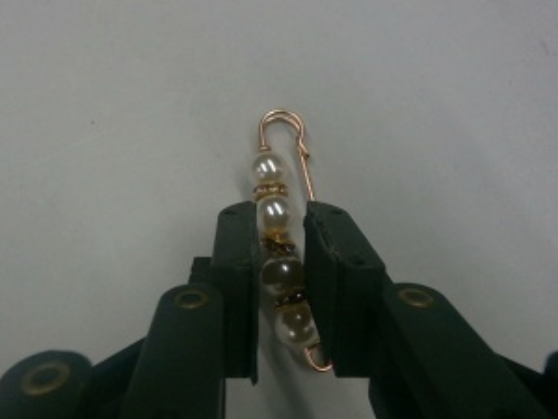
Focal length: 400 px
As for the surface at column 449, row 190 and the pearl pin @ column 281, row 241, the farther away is the surface at column 449, row 190.
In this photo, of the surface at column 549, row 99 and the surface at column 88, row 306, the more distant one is the surface at column 549, row 99.
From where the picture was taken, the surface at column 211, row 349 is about 5.8 centimeters away.
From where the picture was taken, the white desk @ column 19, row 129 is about 12.4 centimeters away.
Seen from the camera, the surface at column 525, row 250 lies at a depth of 12.3 centimeters.
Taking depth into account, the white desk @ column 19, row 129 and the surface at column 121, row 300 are 6.7 centimeters apart.
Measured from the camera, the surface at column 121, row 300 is 11.0 centimeters away.
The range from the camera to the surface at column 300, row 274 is 9.4 centimeters.
